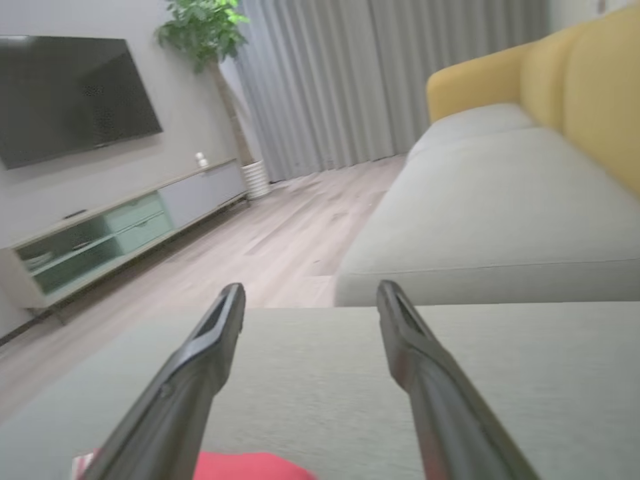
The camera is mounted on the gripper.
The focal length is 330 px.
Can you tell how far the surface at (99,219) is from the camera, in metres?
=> The depth is 2.057 m.
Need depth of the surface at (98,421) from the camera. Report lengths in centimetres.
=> Depth: 36.8 cm.
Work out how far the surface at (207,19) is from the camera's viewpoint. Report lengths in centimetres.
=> Roughly 306.2 cm.
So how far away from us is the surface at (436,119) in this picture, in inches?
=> The surface at (436,119) sits about 107.3 in away.
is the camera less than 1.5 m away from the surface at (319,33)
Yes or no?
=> No
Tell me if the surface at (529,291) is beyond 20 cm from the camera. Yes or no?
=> Yes
